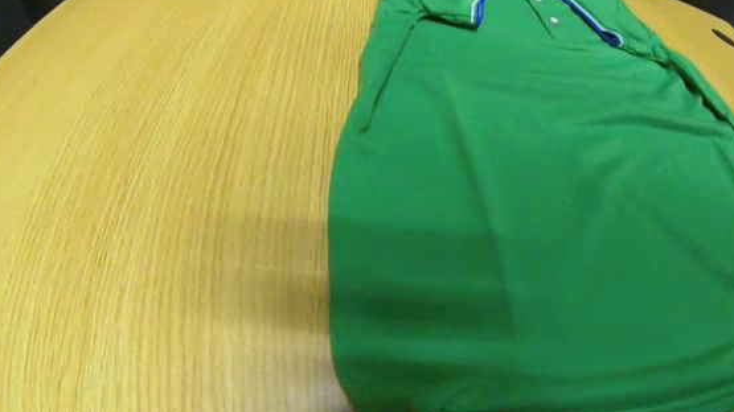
> From the camera's point of view, which is nearer: point (612,288) or point (636,392)?
(a) point (612,288)
(b) point (636,392)
(b) point (636,392)
> Could you work out the distance between point (332,299) and point (488,90)?
(a) 34.6 centimetres
(b) 17.3 centimetres
(b) 17.3 centimetres
> depth of point (373,87)
(a) 23.5 centimetres
(b) 14.9 centimetres
(a) 23.5 centimetres
> Is point (370,359) nearer to the camera than point (488,90), or the other way round?
(a) point (370,359)
(b) point (488,90)
(a) point (370,359)
> Quick one: depth of point (332,299)?
(a) 53.7 centimetres
(b) 29.4 centimetres
(c) 16.1 centimetres
(d) 97.9 centimetres
(c) 16.1 centimetres
> Does point (258,115) fall at a range of less than 30 centimetres from the camera?
(a) No
(b) Yes
(b) Yes
> Can you estimate how far point (373,87) is from point (636,392)?
(a) 22.3 centimetres
(b) 11.8 centimetres
(c) 6.2 centimetres
(d) 3.3 centimetres
(a) 22.3 centimetres
> In three-dimensional space, how far apart are point (612,288) and point (370,359)?
(a) 20.8 centimetres
(b) 6.3 centimetres
(c) 11.5 centimetres
(d) 37.8 centimetres
(c) 11.5 centimetres
